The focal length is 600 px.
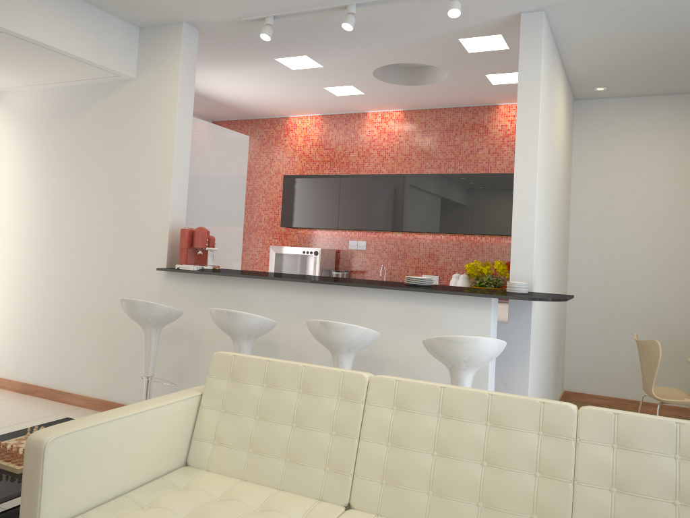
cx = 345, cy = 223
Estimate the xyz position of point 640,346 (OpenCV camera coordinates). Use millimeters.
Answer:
(2263, 938, 4569)

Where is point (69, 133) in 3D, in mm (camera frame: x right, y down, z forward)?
(-2447, -796, 5290)

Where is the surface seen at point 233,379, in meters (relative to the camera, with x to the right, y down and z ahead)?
(-0.50, 0.69, 2.65)

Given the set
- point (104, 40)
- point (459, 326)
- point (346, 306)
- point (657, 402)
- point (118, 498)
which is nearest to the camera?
point (118, 498)

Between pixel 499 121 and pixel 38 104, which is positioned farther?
pixel 499 121

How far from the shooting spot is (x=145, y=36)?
497 cm

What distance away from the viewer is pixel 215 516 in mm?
2128

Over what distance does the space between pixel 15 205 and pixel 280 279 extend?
3.02m

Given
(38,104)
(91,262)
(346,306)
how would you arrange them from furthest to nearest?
(38,104) > (91,262) > (346,306)

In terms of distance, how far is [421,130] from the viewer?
7.16 metres

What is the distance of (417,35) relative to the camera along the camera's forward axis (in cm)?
483

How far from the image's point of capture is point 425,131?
7.14 m

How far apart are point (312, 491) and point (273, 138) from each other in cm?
620

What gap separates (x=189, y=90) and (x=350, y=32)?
4.58 ft

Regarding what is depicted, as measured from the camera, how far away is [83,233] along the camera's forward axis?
513 centimetres

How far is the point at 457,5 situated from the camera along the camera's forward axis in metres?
3.89

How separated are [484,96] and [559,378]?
9.95 ft

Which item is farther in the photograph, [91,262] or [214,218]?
[214,218]

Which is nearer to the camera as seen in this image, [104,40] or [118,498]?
[118,498]

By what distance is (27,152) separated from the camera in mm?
5516

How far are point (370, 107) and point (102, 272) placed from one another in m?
3.75

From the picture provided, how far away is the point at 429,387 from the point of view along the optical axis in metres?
2.28

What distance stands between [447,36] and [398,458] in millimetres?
3564
